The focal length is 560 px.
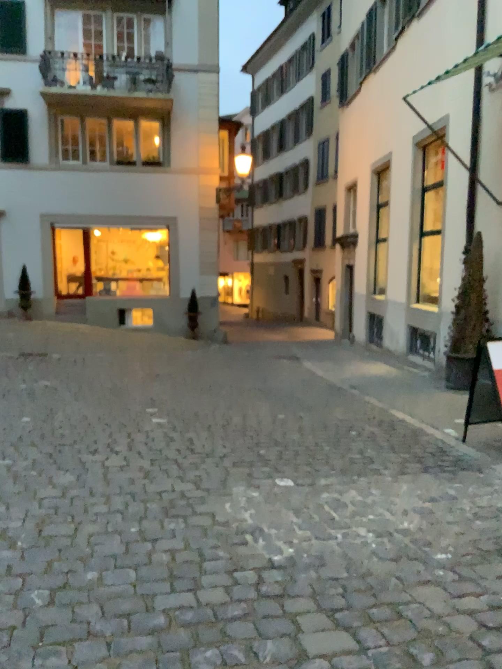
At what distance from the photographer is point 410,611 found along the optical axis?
2.37 m

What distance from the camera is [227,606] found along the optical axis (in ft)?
7.59

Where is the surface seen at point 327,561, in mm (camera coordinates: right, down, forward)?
(377, 1151, 2762)

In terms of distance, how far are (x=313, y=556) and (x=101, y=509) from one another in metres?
1.23

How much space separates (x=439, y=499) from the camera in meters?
3.78

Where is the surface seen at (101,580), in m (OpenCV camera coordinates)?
(-0.64, 1.10, 2.45)

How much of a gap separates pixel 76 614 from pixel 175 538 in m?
0.75

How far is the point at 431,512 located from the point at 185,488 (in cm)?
156

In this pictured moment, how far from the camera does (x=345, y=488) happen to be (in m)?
3.83

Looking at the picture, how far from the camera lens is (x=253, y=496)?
355 centimetres

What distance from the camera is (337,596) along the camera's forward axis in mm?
2453

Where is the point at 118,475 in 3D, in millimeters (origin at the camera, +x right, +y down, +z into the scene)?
(-886, 995, 3775)

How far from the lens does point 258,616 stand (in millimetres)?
2256

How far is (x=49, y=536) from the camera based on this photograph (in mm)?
2852

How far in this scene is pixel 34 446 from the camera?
4297 mm
